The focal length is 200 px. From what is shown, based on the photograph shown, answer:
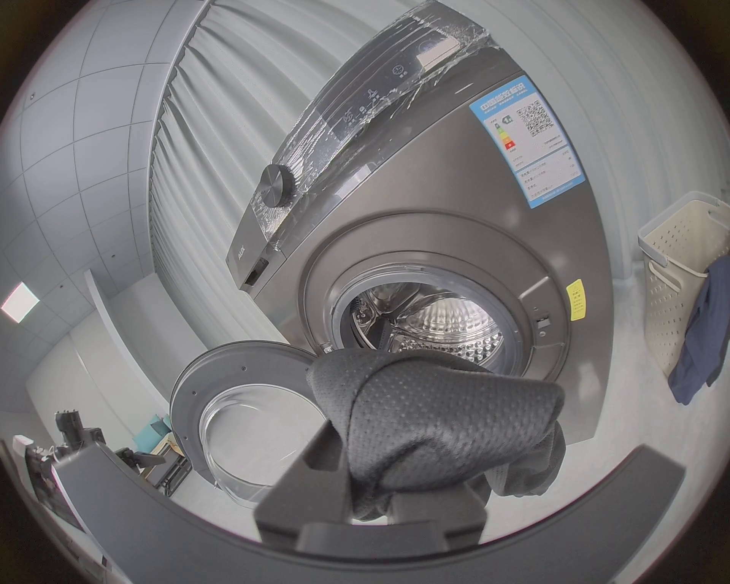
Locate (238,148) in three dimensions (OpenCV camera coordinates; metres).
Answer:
(-0.686, -0.778, 0.805)

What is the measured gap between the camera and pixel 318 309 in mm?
369

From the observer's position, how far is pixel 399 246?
238 mm

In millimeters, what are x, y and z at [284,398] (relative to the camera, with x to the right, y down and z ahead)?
(-171, 225, 369)

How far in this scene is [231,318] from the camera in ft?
5.828

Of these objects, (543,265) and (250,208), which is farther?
(250,208)

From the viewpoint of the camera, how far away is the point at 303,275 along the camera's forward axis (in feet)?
1.069

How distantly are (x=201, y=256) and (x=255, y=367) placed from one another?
5.881ft

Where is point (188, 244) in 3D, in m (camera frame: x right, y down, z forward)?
(-1.780, -0.478, 1.536)

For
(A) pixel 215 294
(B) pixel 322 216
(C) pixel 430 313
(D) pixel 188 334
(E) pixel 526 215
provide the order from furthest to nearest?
(D) pixel 188 334
(A) pixel 215 294
(C) pixel 430 313
(B) pixel 322 216
(E) pixel 526 215

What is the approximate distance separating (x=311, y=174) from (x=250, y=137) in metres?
0.987

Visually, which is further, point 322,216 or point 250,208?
point 250,208

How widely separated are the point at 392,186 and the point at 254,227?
9.74 inches

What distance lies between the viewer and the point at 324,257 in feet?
0.966

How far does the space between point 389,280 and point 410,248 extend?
5.1cm

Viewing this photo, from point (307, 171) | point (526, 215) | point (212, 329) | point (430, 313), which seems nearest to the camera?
point (526, 215)

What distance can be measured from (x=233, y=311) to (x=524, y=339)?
207.8 centimetres

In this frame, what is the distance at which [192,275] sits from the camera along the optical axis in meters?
1.829

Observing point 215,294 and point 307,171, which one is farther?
point 215,294

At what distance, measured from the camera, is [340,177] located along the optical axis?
20.7cm

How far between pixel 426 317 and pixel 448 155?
0.527 metres

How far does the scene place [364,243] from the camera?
255 mm

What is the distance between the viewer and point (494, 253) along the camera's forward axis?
0.190 meters
